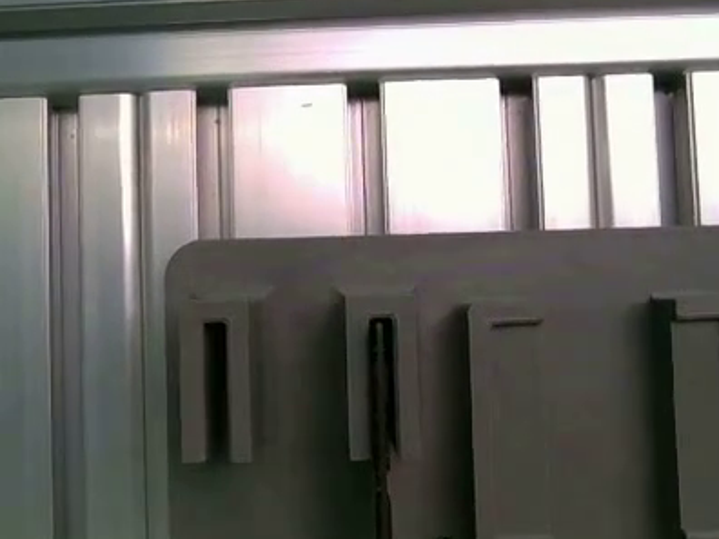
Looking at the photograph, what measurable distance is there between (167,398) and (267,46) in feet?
0.308

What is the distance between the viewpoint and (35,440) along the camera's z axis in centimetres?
17.9

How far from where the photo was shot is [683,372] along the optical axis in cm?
17.4

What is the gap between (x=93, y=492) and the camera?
0.180m

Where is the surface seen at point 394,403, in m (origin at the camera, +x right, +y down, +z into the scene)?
(0.008, 0.029, 0.159)

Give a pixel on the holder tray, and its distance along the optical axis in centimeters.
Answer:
(585, 425), 18.2 centimeters

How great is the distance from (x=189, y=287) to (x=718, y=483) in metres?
0.134

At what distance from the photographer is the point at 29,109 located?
7.10 inches

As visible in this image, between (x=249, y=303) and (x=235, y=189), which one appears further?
(x=235, y=189)

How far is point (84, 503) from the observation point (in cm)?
18.0

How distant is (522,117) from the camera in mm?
190

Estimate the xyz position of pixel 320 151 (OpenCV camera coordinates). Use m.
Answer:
(-0.010, -0.030, 0.184)

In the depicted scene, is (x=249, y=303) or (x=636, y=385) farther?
(x=636, y=385)

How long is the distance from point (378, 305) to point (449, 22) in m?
0.079

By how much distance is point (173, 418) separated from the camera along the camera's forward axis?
0.585ft

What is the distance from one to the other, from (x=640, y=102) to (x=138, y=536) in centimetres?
17.1

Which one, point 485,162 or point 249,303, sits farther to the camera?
point 485,162

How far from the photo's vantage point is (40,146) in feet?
0.593
